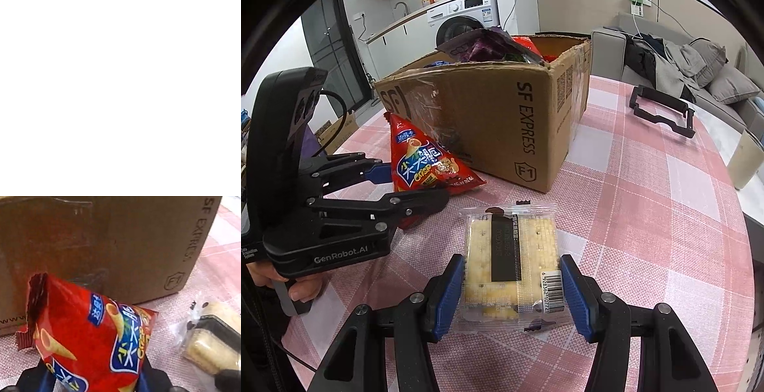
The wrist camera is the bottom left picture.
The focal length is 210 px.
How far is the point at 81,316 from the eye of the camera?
8.7 cm

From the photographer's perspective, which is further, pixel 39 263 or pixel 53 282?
pixel 39 263

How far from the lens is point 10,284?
0.11 meters

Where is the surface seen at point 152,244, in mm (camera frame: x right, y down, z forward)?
(21, -32, 133)

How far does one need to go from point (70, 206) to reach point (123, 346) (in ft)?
0.22

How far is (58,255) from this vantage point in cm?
10.9

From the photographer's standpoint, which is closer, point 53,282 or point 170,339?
point 53,282

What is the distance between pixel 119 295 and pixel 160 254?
4.5cm

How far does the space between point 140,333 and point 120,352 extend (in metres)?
0.01

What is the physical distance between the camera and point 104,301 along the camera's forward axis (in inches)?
3.81

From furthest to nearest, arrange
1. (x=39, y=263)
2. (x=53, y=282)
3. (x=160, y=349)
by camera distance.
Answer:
(x=160, y=349)
(x=39, y=263)
(x=53, y=282)

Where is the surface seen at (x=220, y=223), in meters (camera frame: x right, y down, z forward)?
(0.196, -0.134, 0.360)

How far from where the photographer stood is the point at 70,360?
3.48 inches

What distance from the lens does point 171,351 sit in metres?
0.17

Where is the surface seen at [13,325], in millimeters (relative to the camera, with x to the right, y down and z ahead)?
(-80, 23, 142)

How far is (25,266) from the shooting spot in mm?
105

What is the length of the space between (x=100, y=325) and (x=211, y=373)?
114 millimetres

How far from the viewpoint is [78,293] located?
0.294 ft

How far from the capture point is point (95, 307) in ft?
0.30

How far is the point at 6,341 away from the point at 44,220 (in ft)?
0.38

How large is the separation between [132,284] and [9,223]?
101 millimetres

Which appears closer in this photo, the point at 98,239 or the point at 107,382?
the point at 107,382

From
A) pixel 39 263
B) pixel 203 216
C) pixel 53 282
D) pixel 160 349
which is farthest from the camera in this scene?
pixel 160 349
